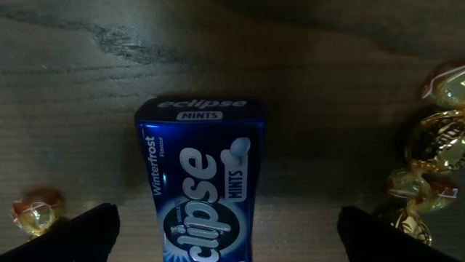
Prompt: whats the distance to the blue mint box located at 200,133 from the gripper fingers
Response: Approximately 45 millimetres.

